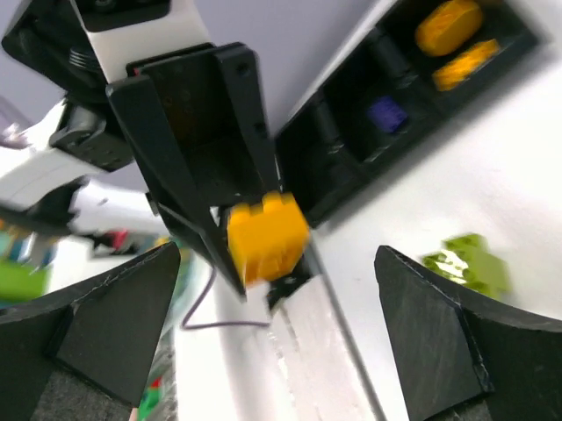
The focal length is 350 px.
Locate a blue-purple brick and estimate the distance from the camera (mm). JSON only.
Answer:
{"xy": [385, 115], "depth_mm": 505}

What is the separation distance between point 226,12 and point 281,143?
0.26m

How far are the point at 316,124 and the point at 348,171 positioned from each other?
0.14 metres

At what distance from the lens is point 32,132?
362 mm

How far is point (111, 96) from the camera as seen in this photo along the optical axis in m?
0.15

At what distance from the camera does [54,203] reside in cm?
45.1

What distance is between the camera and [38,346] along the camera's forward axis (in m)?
0.07

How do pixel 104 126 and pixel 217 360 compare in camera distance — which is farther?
pixel 217 360

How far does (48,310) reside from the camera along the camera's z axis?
3.03 inches

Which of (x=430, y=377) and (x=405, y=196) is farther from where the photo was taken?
(x=405, y=196)

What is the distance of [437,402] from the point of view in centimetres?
8.6

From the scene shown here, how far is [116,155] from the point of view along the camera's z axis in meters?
0.30

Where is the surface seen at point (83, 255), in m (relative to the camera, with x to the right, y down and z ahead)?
(-1.220, 0.281, 2.046)

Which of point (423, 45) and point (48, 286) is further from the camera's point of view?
point (48, 286)

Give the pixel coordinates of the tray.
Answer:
(339, 167)

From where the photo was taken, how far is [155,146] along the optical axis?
17.0 cm

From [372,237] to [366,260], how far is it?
0.03 m

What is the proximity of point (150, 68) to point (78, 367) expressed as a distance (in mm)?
138

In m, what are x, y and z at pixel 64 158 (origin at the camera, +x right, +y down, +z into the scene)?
(-0.225, -0.051, 0.344)
